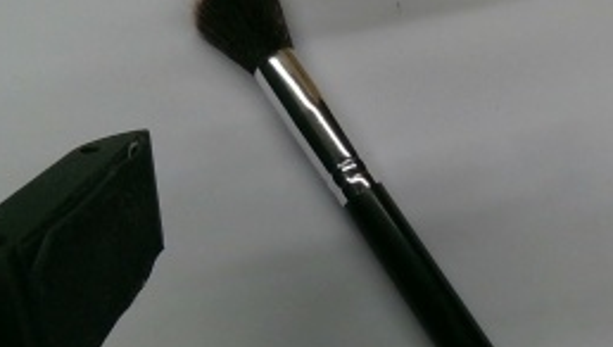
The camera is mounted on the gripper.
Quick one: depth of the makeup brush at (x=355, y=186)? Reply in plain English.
The makeup brush at (x=355, y=186) has a depth from the camera of 13.4 centimeters.

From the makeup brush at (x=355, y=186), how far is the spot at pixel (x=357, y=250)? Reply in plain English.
As the crow flies, the makeup brush at (x=355, y=186) to the spot at pixel (x=357, y=250) is 1.7 centimeters.

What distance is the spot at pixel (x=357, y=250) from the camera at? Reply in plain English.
The camera is separated from the spot at pixel (x=357, y=250) by 13.5 centimeters.

